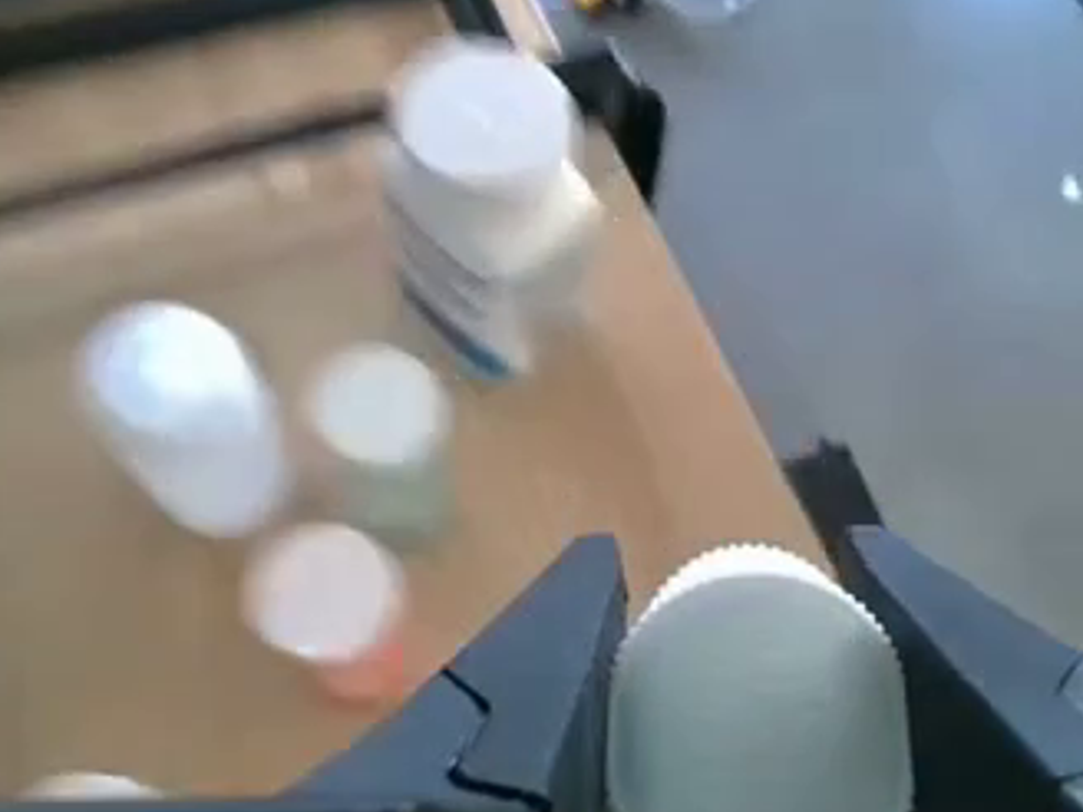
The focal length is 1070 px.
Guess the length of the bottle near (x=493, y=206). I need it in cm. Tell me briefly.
Roughly 8.4 cm at its longest.
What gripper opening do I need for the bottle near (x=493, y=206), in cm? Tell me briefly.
Best guess: 5.0 cm.
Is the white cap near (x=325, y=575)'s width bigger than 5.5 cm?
No
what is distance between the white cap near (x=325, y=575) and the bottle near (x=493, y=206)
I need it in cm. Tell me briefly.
~8.7 cm
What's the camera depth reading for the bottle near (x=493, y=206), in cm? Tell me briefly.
Estimated at 23.7 cm.
